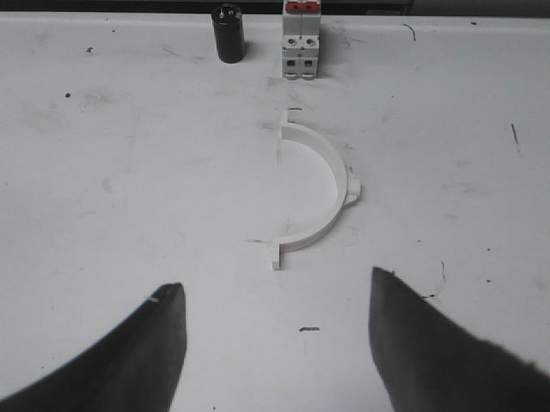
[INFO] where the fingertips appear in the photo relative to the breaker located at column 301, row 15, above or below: below
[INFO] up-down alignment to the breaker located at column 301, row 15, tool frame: 90 millimeters up
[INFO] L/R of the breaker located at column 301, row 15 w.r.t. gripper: right
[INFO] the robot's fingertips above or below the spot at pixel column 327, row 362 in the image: above
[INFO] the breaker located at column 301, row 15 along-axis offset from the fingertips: 329 millimeters
